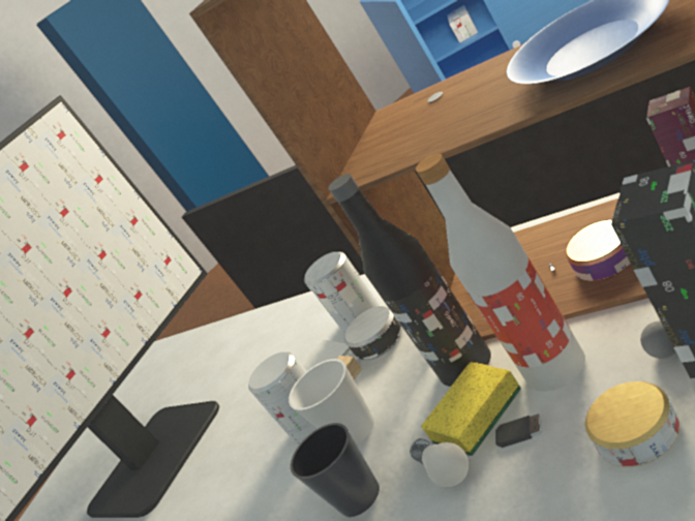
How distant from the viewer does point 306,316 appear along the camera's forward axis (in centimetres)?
140.2

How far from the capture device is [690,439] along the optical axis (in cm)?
75.0

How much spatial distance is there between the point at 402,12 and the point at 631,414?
188.8cm

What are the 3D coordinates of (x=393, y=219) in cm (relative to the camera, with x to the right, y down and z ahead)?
(6.3, -5.6, 111.0)

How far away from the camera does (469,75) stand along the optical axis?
1.054 metres

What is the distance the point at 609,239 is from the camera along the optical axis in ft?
3.276

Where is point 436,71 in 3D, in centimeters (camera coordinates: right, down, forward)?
(27.9, -58.8, 251.4)

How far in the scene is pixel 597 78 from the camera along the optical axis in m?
0.825

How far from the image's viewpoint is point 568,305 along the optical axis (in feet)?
3.284

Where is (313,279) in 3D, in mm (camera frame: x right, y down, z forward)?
(-51, 29, 1229)

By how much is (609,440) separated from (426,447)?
219mm

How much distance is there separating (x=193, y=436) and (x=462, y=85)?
675 mm

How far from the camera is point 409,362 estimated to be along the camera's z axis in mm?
1117

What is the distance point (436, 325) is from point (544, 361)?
140 mm

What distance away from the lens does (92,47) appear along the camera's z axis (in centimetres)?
231.5

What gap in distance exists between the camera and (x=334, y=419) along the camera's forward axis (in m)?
1.008

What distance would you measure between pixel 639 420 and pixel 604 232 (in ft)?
1.067
